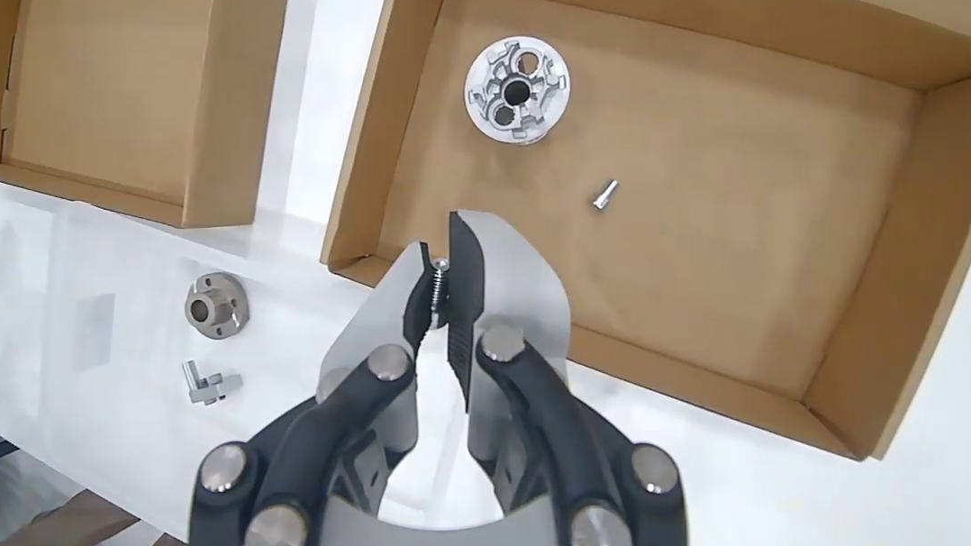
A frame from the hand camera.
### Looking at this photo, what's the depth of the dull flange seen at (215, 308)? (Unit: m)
~0.342 metres

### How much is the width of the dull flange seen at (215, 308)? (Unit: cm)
~5.0 centimetres

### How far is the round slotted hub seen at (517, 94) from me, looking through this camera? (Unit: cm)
~25.0 centimetres

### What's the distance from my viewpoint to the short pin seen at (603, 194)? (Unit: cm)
~28.7 centimetres

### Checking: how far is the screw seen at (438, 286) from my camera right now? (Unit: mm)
~116 millimetres

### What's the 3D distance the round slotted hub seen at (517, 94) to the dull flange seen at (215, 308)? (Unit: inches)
~11.2 inches

